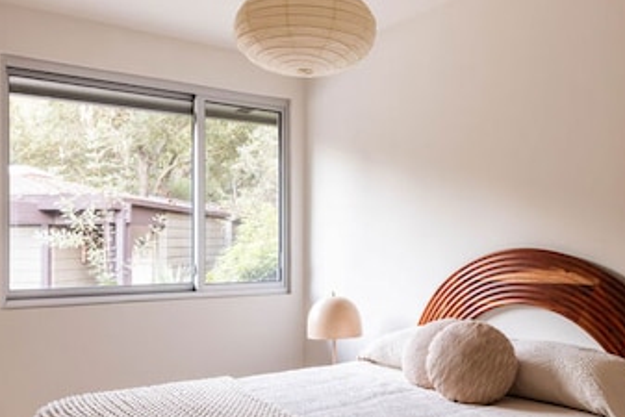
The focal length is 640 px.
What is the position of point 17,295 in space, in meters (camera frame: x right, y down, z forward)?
(-1.61, 0.48, 3.43)

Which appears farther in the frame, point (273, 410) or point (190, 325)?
point (190, 325)

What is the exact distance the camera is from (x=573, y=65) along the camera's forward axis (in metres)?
2.86

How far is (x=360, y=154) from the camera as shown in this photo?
4010 mm

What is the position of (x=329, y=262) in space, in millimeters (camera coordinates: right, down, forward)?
(108, 363, 4244)

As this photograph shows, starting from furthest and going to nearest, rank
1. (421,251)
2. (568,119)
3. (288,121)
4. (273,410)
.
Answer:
(288,121), (421,251), (568,119), (273,410)

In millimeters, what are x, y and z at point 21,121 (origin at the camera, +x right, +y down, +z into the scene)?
(-1606, -476, 3522)

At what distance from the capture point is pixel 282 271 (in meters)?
4.42

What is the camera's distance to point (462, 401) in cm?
248

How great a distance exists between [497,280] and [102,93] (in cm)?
247

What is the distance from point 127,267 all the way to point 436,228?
72.6 inches

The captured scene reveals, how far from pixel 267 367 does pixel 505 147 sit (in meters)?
2.15

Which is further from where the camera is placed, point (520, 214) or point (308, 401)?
point (520, 214)

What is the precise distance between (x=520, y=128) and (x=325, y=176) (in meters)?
1.53

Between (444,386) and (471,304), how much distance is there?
72 cm

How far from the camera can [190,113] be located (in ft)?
13.5

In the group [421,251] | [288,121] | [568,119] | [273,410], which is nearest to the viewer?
[273,410]

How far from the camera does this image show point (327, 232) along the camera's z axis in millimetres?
4271

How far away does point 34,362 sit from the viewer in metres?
3.39

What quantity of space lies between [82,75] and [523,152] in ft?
7.94

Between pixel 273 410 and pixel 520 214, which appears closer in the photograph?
pixel 273 410

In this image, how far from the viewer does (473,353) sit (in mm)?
2515

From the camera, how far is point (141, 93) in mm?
3922
